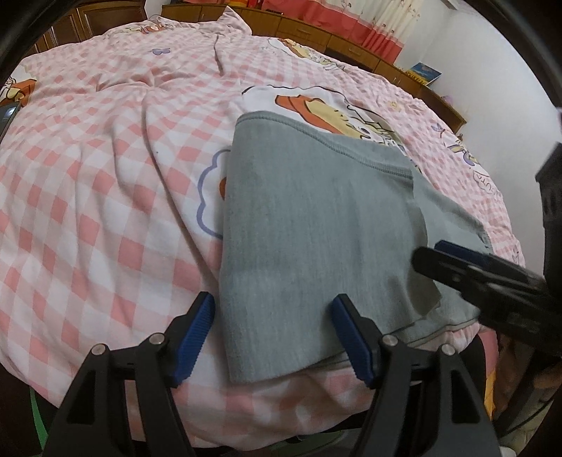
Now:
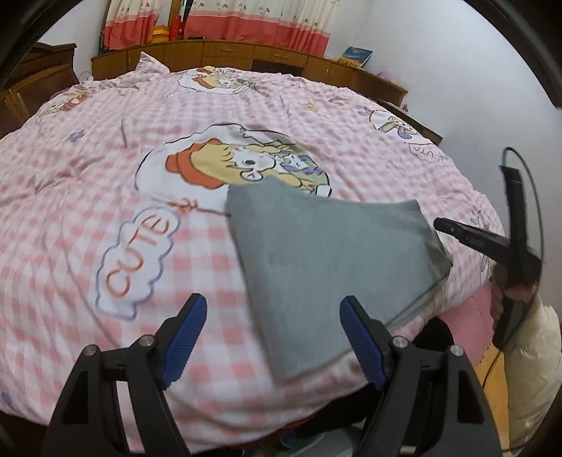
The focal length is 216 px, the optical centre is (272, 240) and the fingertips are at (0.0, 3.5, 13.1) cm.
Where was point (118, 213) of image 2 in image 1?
[228, 123]
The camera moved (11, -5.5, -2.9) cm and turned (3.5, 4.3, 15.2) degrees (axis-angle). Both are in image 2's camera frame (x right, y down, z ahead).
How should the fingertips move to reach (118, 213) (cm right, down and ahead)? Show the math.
Match in image 1: (228, 123)
Lens distortion: too large to triangulate
Depth ≈ 22.3 cm
Right of the camera ≈ -19.5 cm
Down from the camera ≈ -3.3 cm
Offset = (right, down, depth) − fingertips = (-19.5, -3.3, 22.3) − (0.0, 3.5, 13.1) = (-19.5, -6.8, 9.2) cm
Would the fingertips close on that exact spot? no
